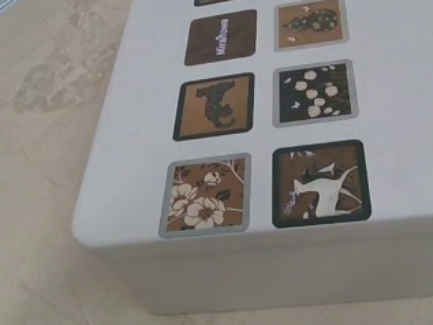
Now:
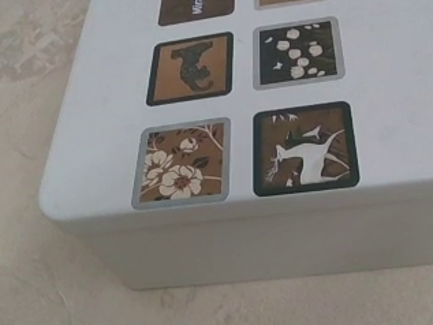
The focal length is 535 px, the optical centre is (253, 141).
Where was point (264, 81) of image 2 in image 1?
[283, 119]
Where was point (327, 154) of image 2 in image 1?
[341, 189]
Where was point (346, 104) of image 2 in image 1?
[359, 142]
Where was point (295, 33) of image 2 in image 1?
[313, 74]
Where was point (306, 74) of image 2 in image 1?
[322, 113]
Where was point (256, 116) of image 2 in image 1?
[275, 152]
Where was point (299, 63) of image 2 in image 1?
[316, 103]
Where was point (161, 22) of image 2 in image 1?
[187, 62]
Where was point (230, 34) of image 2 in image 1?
[251, 75]
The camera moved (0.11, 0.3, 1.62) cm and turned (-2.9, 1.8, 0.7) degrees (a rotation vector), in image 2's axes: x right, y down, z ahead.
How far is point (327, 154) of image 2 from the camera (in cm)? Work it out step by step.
Match in image 1: (341, 189)
Lens distortion: small
With the camera's turn undone = (341, 189) rotated by (2.9, -1.8, -0.7) degrees = (324, 161)
Shift in y = 161 - 154 = 7 px, too small to triangulate
Depth ≈ 20.1 cm
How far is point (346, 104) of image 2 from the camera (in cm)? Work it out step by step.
Match in image 1: (359, 142)
Lens distortion: small
With the camera's turn undone = (359, 142) rotated by (2.9, -1.8, -0.7) degrees = (342, 114)
Shift in y = 114 - 104 = 10 px
Pixels from centre = 114 - 141 = -27 px
Depth = (focal length × move down - pixels from centre × move ahead) / shift = (535 × 0.3 - (-27) × 1.62) / 10 = (160.5 - (-43.74)) / 10 = 204.24 / 10 = 20.4 cm
